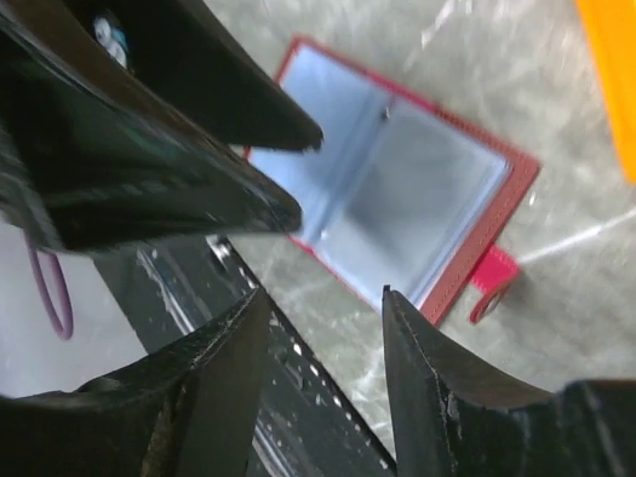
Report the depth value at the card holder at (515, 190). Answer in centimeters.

20.9 cm

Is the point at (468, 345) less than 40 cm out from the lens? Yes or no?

Yes

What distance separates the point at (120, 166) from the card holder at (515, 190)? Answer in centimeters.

16.1 cm

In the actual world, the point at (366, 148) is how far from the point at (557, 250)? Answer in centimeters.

10.5 cm

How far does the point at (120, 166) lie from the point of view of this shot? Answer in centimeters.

15.1 cm

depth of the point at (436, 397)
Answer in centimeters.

6.8 cm

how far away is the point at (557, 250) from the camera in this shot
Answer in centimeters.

20.2 cm

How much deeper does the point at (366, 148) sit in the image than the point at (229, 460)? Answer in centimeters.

14.7 cm

